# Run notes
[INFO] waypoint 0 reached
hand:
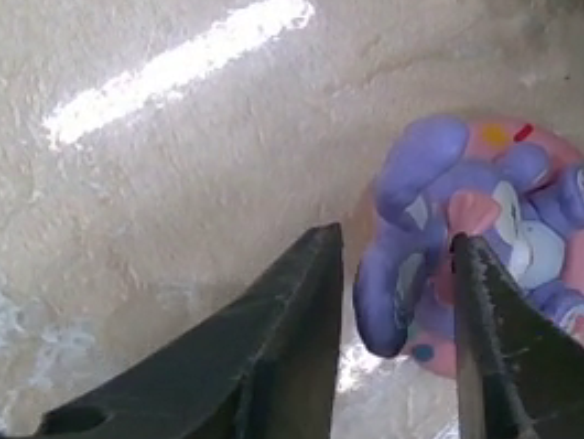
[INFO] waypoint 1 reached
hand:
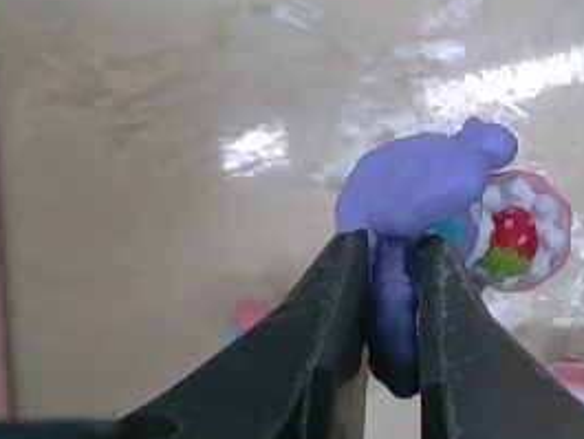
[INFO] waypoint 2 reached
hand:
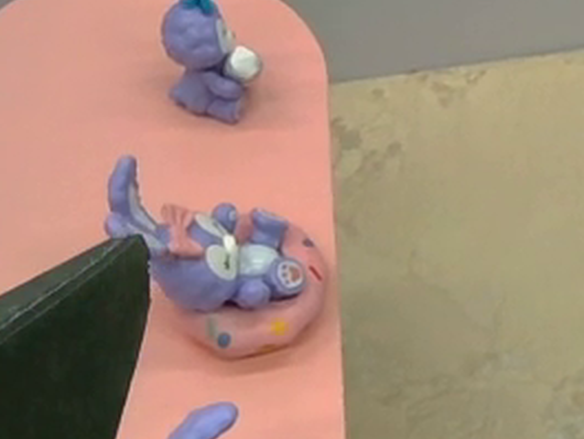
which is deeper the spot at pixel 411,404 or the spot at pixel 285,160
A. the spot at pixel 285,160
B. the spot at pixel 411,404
B
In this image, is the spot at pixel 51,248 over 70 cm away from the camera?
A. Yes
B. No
B
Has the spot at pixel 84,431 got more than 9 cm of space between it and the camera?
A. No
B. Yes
B
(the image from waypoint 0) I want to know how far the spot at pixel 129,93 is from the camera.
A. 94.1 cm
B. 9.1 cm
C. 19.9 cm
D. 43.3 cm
C
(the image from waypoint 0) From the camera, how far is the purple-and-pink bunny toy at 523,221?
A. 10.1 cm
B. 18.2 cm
B
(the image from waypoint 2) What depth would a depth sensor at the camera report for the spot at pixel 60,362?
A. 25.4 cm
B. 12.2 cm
B
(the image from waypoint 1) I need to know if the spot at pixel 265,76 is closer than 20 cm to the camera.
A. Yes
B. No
B
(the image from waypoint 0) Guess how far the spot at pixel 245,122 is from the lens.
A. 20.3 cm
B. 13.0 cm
A
